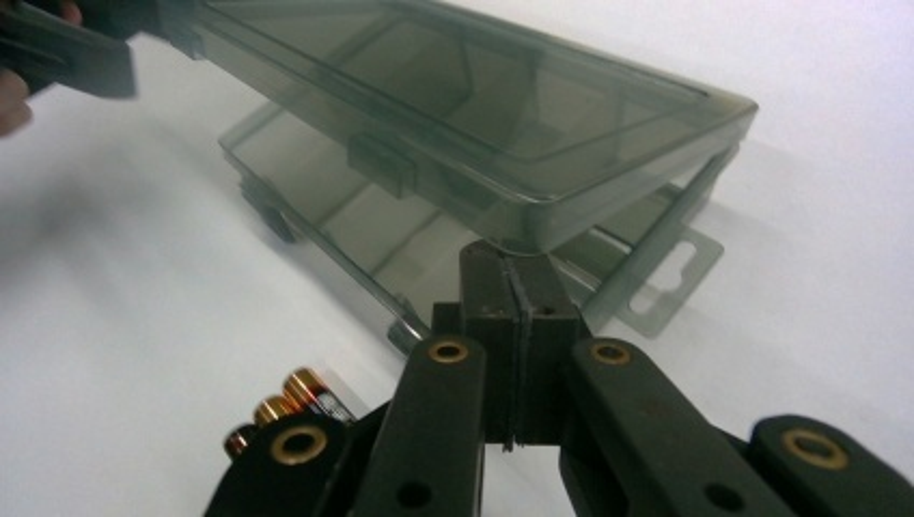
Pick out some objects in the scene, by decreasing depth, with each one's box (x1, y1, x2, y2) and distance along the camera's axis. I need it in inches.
black copper battery: [285, 368, 356, 422]; 7.1 in
black copper battery: [254, 394, 297, 427]; 7.1 in
black copper battery: [224, 422, 259, 459]; 6.8 in

